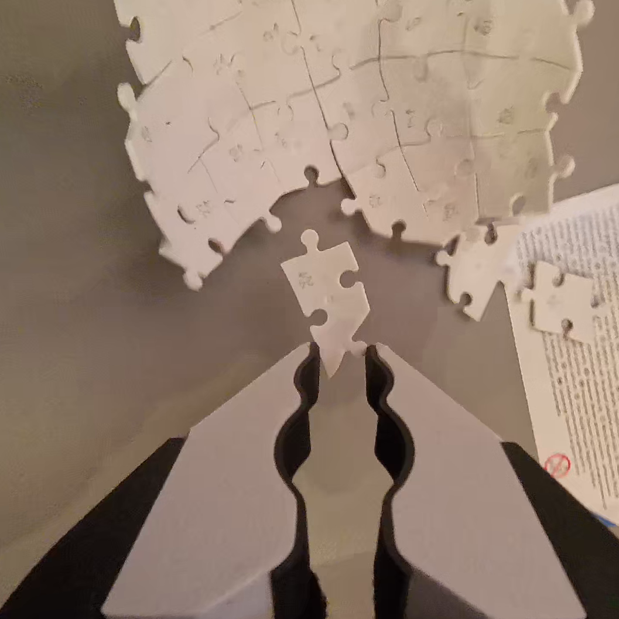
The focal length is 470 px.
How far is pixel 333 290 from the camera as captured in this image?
15.4 centimetres

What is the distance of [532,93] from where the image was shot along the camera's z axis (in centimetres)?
15.1

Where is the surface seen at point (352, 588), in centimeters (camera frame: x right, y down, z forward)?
(2.0, 12.7, 19.5)

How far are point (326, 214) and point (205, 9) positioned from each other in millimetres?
71

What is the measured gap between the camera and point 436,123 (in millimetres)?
169

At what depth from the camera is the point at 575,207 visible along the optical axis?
196mm

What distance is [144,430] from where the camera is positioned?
190mm

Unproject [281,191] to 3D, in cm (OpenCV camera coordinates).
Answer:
(-0.9, -4.0, 18.0)

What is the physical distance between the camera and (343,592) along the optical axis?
0.195m

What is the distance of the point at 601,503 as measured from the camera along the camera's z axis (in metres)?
0.198

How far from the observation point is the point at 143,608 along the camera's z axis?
60 millimetres

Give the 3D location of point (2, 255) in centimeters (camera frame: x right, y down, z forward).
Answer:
(-11.0, -1.7, 18.7)

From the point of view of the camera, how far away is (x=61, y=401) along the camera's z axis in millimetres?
189
